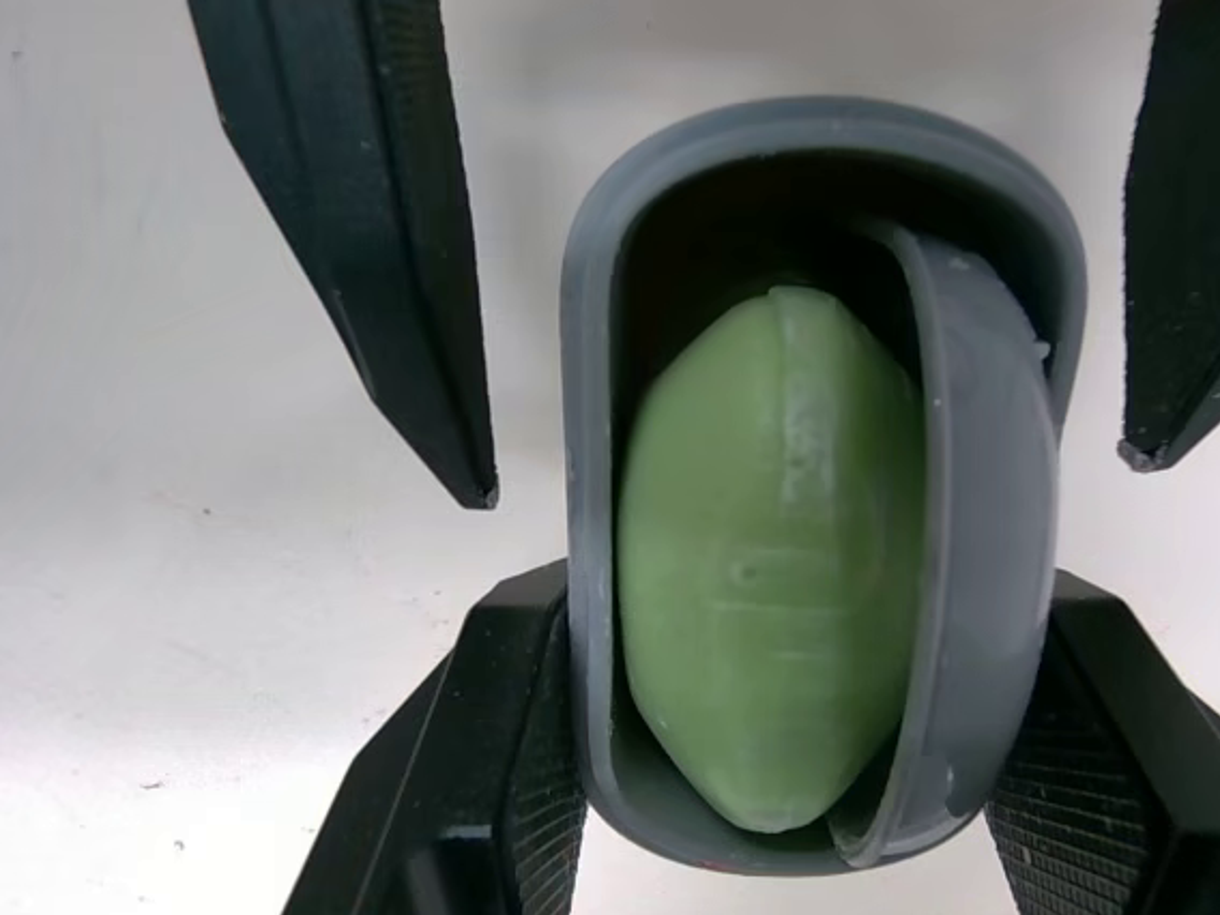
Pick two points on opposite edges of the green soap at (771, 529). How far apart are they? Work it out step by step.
Real size ≈ 4.3 cm
Opposite edges: (771, 288), (771, 832)
Apparent size = 832 − 288 = 544 px
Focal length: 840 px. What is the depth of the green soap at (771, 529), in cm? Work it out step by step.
Distance = focal length × real size / apparent size = 840 × 4.3 / 544 = 6.6 cm
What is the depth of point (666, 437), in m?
0.06
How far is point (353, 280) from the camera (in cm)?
6.7
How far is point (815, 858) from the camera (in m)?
0.07
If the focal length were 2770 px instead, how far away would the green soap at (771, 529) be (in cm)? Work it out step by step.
Distance = focal length × real size / apparent size = 2770 × 4.3 / 544 = 21.9 cm
